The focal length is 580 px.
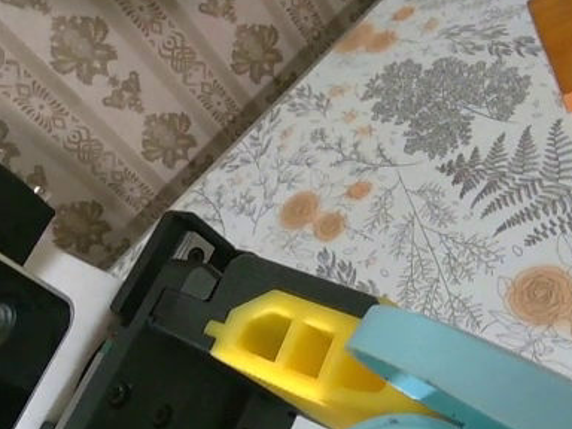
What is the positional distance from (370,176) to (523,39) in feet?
0.55

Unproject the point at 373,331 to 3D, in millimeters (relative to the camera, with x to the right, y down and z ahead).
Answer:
(13, 17, 85)

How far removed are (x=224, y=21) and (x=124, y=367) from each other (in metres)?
0.57

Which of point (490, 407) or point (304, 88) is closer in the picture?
point (490, 407)

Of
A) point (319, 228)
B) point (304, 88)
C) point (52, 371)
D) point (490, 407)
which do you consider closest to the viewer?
point (490, 407)

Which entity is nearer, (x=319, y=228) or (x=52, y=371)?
(x=52, y=371)

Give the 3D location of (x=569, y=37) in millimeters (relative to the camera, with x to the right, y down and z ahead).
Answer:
(206, -128, 443)

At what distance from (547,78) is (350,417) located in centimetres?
40.9

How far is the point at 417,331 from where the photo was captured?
0.08 metres

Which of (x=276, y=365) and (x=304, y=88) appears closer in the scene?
(x=276, y=365)

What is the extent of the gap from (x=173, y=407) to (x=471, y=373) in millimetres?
98

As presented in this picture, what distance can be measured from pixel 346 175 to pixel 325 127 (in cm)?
7.3

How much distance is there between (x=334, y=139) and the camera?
543 millimetres

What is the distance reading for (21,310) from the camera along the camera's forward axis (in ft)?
0.35

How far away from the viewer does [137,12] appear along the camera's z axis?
594 millimetres

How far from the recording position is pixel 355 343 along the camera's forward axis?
87mm

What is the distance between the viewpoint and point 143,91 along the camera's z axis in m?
0.63

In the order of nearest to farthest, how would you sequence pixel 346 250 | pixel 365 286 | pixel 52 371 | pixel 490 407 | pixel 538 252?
pixel 490 407, pixel 52 371, pixel 538 252, pixel 365 286, pixel 346 250

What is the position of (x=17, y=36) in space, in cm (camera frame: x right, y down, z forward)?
(-25.4, -16.8, 54.4)

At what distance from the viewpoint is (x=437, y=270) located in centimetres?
40.1

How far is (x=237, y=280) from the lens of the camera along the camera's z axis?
136 millimetres

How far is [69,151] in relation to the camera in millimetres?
612

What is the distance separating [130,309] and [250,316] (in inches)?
1.65
